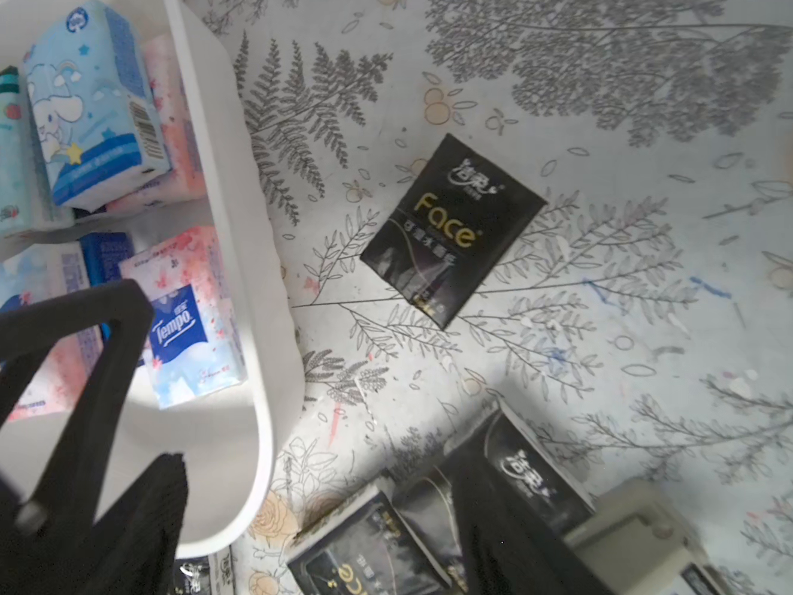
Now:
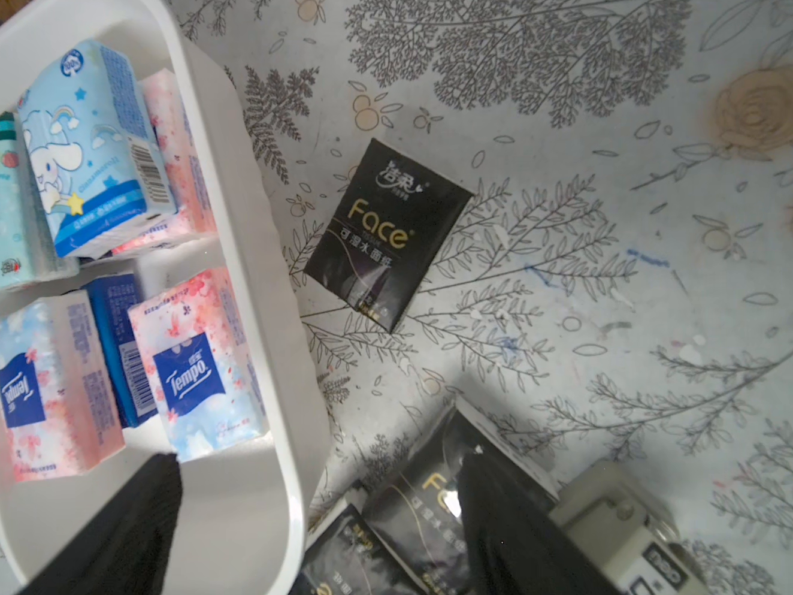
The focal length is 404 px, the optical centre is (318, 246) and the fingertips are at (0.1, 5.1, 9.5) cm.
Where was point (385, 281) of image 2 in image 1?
[445, 278]
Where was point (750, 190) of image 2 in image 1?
out of view
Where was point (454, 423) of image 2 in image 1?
[498, 425]
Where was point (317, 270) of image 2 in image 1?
[373, 258]
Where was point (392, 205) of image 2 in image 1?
[462, 203]
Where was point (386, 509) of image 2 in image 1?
[417, 500]
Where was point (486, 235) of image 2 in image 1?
[547, 244]
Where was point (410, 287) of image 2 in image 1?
[470, 287]
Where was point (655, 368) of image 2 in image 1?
[703, 396]
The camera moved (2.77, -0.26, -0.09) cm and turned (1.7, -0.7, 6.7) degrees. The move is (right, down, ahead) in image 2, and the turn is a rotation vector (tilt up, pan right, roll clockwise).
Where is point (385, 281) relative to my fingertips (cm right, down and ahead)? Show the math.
Same point in image 1: (445, 278)
Lens distortion: small
Without the rotation = (445, 278) rotated by (-1.7, 0.7, -6.7) degrees = (454, 275)
Shift in x = 454 - 385 = 69 px
Pixels from centre = 454 - 318 = 136 px
Depth = (focal length * move right - pixels from centre * move ahead) / shift = (404 * 2.77 - 136 * (-0.09)) / 69 = (1119.08 - (-12.24)) / 69 = 1131.32 / 69 = 16.4 cm
Right of the camera = (x - centre x) * depth / focal length = (385 - 318) * 16.4 / 404 = 2.7 cm
Down from the camera = (y - centre y) * depth / focal length = (281 - 246) * 16.4 / 404 = 1.4 cm
Offset = (right, down, depth) - fingertips = (2.7, 1.4, 16.4) - (0.1, 5.1, 9.5) = (2.6, -3.7, 6.9) cm
Would the fingertips close on that exact spot? no
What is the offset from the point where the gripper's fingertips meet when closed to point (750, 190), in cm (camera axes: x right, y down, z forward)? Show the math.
Same point in image 1: out of view, so can't triangulate
Depth ~ 14.2 cm
Right of the camera ~ 15.2 cm
Down from the camera ~ -1.8 cm
Offset = (right, down, depth) - fingertips = (15.2, -1.8, 14.2) - (0.1, 5.1, 9.5) = (15.1, -6.9, 4.7) cm
Would the fingertips close on that exact spot? no
